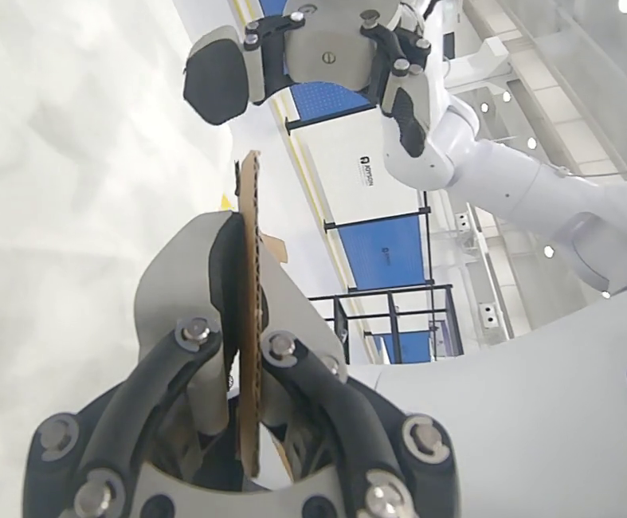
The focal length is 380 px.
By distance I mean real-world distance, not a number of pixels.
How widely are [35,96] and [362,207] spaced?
13.832 ft

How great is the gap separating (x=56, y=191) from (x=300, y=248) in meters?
3.224

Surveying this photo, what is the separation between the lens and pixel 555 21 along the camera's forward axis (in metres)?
5.164

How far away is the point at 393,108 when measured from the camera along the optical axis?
23.9 centimetres

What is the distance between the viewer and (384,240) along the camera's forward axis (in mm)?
4592

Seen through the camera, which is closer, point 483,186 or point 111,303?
point 111,303

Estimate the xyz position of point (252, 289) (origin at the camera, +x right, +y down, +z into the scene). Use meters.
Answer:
(-0.017, 0.009, 0.106)

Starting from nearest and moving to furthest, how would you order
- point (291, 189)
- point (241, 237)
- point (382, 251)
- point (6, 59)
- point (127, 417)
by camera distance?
point (127, 417) < point (241, 237) < point (6, 59) < point (291, 189) < point (382, 251)

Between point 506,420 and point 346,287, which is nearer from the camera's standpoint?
point 506,420

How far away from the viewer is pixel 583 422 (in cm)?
38.2

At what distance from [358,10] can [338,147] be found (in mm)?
3762

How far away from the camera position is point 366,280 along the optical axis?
503.6 cm

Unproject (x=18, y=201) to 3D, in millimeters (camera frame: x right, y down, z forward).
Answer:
(-208, -41, 236)

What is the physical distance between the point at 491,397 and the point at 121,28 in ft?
1.866

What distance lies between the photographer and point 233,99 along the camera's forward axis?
238 millimetres

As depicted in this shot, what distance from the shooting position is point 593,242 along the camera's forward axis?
0.548 m

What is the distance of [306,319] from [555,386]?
1.336ft

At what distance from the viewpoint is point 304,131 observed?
12.396ft

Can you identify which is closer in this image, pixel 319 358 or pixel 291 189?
pixel 319 358

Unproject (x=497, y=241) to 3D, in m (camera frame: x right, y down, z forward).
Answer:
(2.429, -0.234, 5.518)

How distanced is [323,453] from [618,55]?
19.820 ft

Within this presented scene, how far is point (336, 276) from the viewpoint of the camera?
492.9cm

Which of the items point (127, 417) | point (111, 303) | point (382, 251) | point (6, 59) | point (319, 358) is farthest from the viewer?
point (382, 251)
